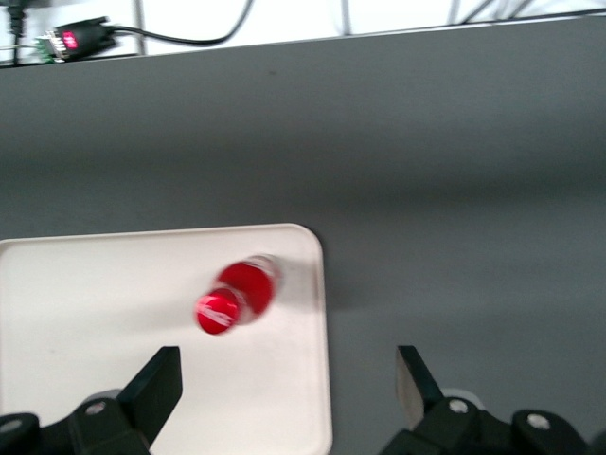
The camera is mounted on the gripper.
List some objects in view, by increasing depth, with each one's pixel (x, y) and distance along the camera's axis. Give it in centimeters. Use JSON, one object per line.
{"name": "red bottle", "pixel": [244, 289], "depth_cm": 29.6}
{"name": "white tray", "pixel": [80, 316], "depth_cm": 40.2}
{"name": "black cable connector", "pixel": [76, 41], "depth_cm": 44.1}

